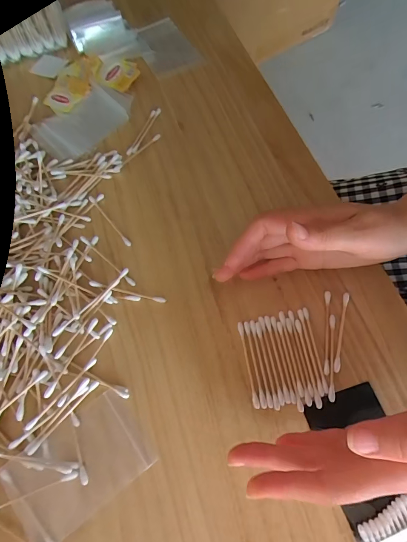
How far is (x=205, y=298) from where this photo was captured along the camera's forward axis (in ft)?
0.955

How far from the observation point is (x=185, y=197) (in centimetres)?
34.0

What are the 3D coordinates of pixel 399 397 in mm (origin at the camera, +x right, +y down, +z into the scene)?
(159, 102, 254)

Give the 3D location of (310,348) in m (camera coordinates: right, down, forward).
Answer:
(0.092, 0.066, 0.267)

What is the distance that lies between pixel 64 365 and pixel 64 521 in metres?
0.110

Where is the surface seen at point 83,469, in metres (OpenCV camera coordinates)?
(-0.092, 0.151, 0.239)

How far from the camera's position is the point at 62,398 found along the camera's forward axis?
0.823ft

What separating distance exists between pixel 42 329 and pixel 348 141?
1.422 metres

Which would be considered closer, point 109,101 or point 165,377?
point 165,377

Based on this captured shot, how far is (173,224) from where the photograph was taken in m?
0.326

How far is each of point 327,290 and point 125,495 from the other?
234 mm

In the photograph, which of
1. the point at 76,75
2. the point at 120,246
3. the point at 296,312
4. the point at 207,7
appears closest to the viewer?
the point at 296,312

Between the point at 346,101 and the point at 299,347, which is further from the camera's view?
the point at 346,101

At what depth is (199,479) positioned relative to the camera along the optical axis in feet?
0.777

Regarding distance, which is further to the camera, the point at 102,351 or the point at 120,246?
the point at 120,246

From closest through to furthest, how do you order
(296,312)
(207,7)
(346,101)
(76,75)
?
(296,312) < (76,75) < (207,7) < (346,101)

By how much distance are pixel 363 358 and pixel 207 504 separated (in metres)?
0.169

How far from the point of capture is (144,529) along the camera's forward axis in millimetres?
227

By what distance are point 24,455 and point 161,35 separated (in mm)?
532

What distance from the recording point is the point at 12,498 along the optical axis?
9.08 inches

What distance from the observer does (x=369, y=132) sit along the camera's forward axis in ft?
4.224

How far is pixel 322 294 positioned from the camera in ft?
0.934

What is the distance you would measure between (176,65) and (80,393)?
1.404 ft
